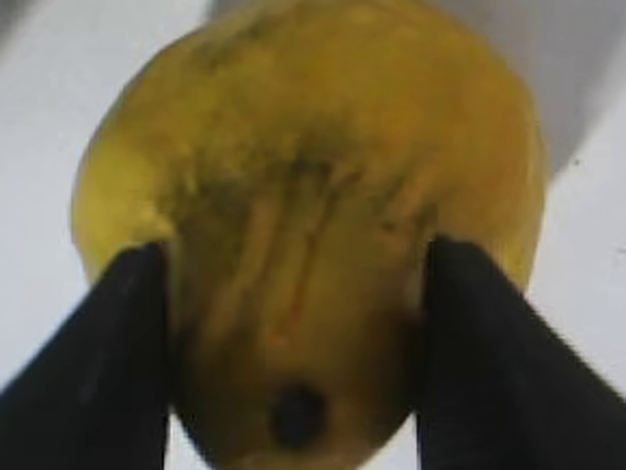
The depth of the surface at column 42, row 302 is 23 cm.
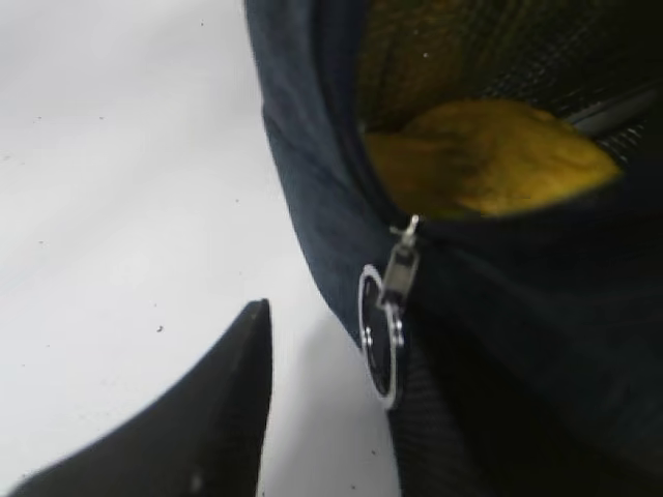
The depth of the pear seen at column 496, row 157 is 14 cm.
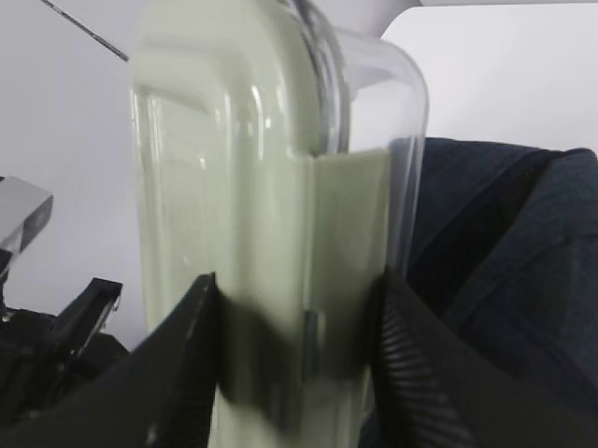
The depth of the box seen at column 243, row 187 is 10 cm.
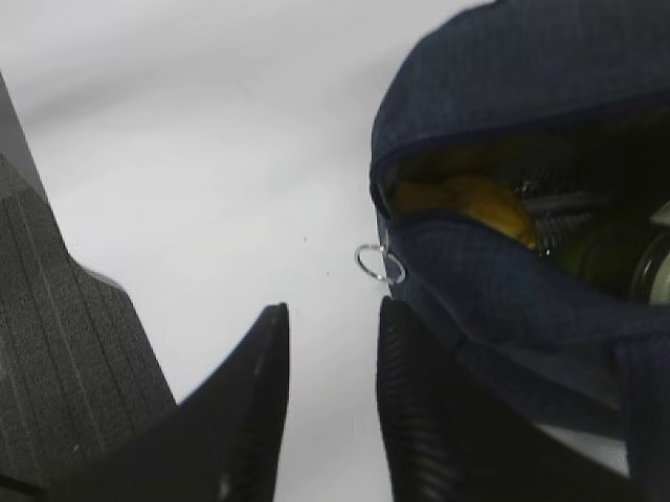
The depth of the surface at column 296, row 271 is 35 cm.
